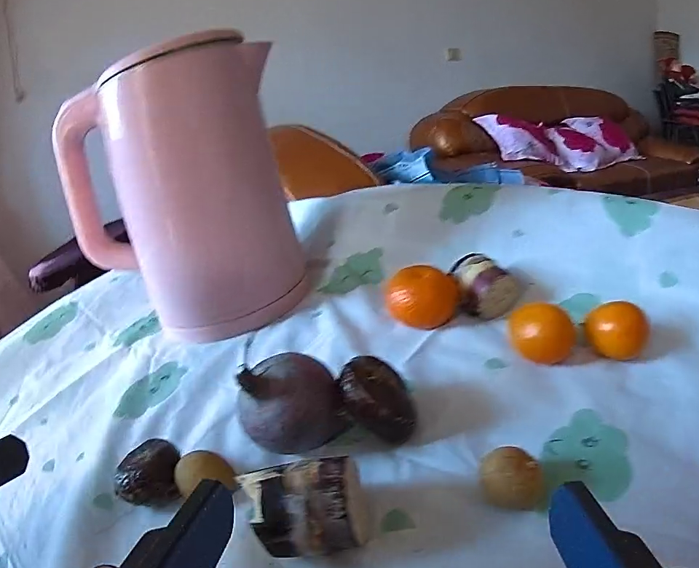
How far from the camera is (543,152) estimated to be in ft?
7.063

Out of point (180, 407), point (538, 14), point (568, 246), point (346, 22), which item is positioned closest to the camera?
point (180, 407)

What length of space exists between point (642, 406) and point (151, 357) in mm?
339

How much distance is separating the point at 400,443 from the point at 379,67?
2644mm

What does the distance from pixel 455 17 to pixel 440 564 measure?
10.089 ft

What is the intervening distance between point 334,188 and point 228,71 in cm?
96.4

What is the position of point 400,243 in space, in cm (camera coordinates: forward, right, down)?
(37.1, 4.2, -3.4)

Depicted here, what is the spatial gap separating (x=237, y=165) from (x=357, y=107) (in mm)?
2382

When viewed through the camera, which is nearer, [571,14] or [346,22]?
[346,22]

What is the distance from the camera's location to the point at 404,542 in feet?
0.493

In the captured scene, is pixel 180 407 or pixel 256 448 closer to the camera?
pixel 256 448

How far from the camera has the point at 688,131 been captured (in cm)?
280.1

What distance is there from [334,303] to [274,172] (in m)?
0.114

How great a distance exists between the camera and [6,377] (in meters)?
0.329

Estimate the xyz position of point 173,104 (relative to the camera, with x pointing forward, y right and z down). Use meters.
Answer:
(0.274, -0.120, -0.127)

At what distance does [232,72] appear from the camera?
0.288m

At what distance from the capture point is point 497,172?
1487 mm

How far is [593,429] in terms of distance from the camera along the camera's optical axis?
182 mm

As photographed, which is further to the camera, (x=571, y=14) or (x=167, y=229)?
(x=571, y=14)

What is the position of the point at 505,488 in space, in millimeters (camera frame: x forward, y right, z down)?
(149, 59, 76)

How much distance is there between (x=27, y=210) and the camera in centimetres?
190.7

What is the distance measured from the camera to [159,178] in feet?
0.962

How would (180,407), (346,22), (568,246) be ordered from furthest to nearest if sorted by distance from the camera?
(346,22)
(568,246)
(180,407)
